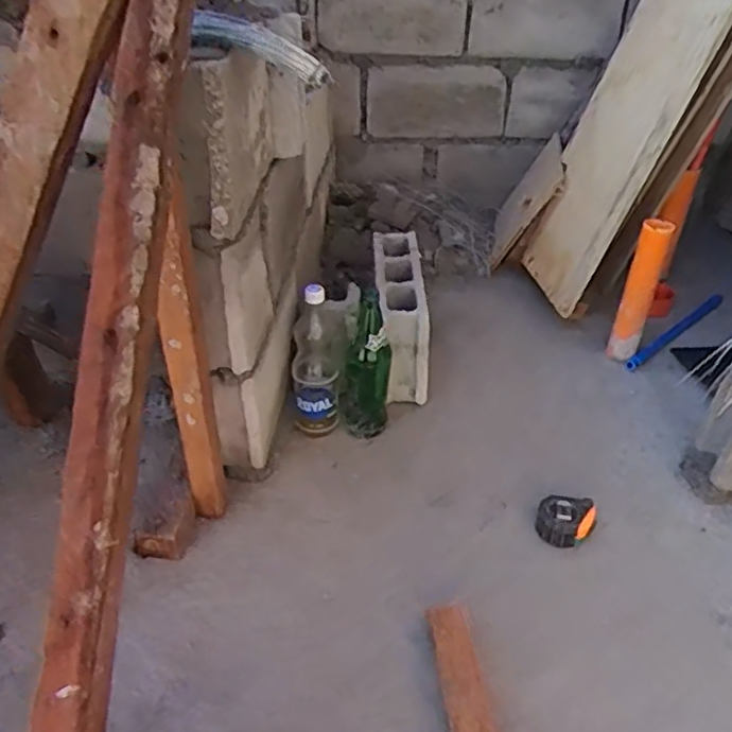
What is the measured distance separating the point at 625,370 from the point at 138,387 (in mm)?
1106

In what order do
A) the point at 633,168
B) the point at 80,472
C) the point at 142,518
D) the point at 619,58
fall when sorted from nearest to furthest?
the point at 80,472 → the point at 142,518 → the point at 633,168 → the point at 619,58

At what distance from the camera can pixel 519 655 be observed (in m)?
0.842

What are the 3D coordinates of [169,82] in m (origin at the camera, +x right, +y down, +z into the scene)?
(-0.200, -0.289, 0.666)

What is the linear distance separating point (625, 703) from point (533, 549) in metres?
0.249

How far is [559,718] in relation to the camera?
30.90 inches

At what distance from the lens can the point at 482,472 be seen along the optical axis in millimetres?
1132

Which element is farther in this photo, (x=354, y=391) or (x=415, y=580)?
(x=354, y=391)

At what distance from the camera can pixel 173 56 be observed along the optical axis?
0.657 m

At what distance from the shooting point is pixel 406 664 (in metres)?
0.839

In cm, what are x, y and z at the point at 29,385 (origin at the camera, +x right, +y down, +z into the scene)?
(-62.2, 3.6, 121.0)

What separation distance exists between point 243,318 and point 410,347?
408mm

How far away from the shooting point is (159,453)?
1188 mm

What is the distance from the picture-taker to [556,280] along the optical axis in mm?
1537

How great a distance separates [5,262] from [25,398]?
52.2 cm

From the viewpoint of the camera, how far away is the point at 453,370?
142.3 centimetres

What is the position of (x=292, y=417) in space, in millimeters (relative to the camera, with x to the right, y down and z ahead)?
(-142, 99, 1260)

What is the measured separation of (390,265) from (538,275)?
18.01 inches

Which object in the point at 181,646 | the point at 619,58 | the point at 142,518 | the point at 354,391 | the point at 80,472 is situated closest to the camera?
the point at 80,472

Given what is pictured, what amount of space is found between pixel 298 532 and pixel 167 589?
21.3 cm

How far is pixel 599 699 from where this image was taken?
0.810m

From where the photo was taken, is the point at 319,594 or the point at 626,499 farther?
the point at 626,499

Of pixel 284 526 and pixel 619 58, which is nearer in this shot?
pixel 284 526
